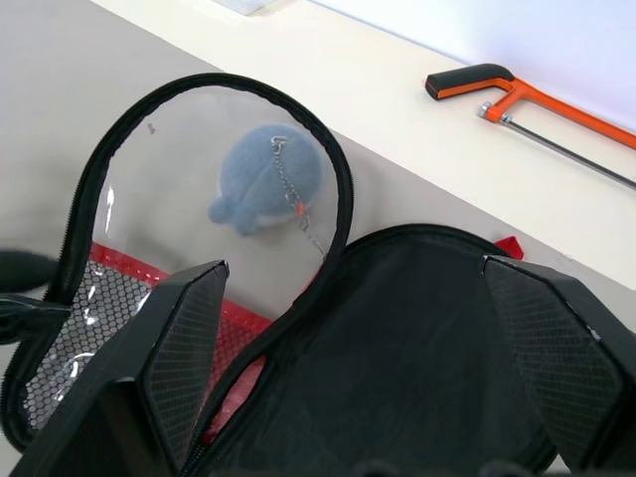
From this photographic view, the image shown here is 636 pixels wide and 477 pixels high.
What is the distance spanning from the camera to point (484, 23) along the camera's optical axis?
473mm

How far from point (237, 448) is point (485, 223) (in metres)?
0.265

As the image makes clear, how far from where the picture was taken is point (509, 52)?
474mm

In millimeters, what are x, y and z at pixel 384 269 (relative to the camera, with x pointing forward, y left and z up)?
(303, -54, -24)

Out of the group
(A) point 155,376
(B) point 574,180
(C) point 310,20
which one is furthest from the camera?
(C) point 310,20

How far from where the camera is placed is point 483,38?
19.02 inches

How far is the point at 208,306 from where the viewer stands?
9.1cm

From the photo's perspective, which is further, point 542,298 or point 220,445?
point 220,445

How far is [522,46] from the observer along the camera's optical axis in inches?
18.19

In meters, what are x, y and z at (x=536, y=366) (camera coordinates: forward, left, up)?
(0.081, -0.046, -0.027)

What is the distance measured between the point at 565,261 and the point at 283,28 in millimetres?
465

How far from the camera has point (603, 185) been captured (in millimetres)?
388

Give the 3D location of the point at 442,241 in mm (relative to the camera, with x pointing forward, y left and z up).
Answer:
(323, -106, -3)

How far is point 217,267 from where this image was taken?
0.318ft

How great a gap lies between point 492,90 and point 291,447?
44.9 centimetres

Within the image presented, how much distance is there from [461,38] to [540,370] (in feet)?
1.724

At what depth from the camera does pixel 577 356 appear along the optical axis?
0.067m

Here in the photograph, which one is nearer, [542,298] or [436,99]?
[542,298]

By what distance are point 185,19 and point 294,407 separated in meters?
0.546

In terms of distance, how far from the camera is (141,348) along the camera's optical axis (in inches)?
2.48

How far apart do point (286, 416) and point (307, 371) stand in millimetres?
31

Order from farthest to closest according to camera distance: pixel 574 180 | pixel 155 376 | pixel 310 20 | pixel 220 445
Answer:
pixel 310 20 > pixel 574 180 > pixel 220 445 > pixel 155 376

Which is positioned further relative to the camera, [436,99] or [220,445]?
[436,99]
